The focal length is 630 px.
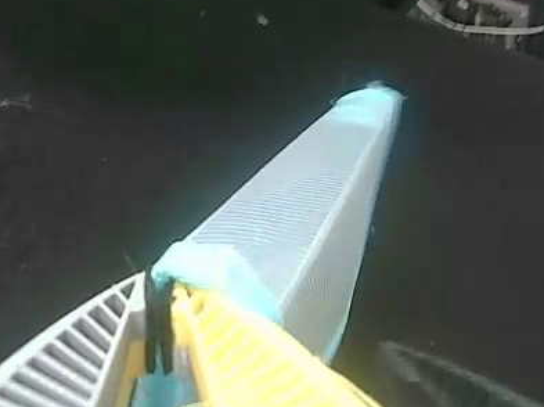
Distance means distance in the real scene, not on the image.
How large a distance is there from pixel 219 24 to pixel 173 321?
1.036 ft

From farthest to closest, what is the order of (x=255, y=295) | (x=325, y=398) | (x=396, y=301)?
1. (x=396, y=301)
2. (x=255, y=295)
3. (x=325, y=398)

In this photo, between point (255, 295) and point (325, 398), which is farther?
point (255, 295)

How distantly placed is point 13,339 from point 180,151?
134mm

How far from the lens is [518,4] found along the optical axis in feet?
4.367

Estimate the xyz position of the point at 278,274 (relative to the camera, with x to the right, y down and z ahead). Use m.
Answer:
(0.002, 0.018, 0.159)

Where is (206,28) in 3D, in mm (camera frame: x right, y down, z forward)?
(-42, -114, 403)

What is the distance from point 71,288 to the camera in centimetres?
30.2

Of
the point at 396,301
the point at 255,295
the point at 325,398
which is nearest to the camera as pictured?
the point at 325,398

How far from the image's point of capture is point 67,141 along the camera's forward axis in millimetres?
338

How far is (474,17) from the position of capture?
129.6 centimetres

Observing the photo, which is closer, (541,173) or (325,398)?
(325,398)

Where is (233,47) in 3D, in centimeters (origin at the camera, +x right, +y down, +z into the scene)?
(-2.5, -10.1, 40.1)

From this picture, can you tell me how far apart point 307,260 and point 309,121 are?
9.09 inches

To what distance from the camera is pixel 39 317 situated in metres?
0.292

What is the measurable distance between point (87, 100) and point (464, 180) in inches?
9.16

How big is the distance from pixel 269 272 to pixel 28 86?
248mm

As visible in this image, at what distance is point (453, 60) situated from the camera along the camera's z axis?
1.466 feet

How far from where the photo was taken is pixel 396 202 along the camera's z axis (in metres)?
0.378

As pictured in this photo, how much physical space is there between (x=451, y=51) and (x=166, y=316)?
1.227 ft

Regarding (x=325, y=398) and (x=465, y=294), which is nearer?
(x=325, y=398)

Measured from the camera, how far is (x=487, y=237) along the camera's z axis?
15.10 inches

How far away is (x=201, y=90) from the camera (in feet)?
1.243
